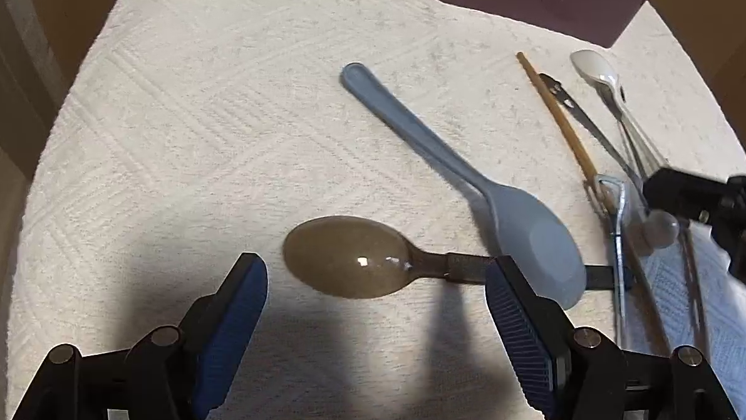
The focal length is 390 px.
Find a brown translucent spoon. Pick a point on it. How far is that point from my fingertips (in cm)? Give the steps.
Where the fingertips would meet: at (372, 256), depth ≈ 13.1 cm
Brown translucent spoon: at (350, 257), depth ≈ 14.0 cm
Forward = object depth - fingertip depth = 14.0 - 13.1 = 0.9 cm
Right of the fingertips ≈ -0.8 cm
Down from the fingertips ≈ 0.3 cm
Straight-line distance = √(forward² + right² + down²) = √(0.9² + (-0.8)² + 0.3²) = 1.2 cm
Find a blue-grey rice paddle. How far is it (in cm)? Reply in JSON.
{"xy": [498, 195], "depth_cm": 15.4}
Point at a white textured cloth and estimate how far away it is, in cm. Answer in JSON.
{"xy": [223, 107], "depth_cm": 17.1}
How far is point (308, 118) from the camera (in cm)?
17.6
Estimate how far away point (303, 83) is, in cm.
18.8
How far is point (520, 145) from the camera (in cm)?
19.3
